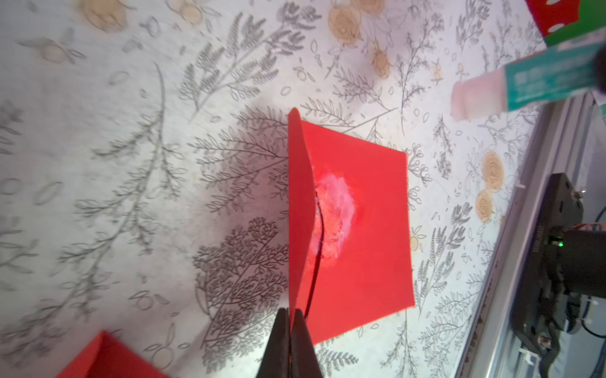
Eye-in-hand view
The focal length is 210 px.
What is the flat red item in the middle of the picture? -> A folded piece of paper
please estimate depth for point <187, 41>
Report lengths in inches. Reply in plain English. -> From the viewpoint of this photo, point <187, 41> is 4.3 inches away.
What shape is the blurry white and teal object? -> A cylinder
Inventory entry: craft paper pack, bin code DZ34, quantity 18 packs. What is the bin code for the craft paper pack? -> The bin code for the craft paper pack is DZ34.
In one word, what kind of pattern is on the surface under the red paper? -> Floral
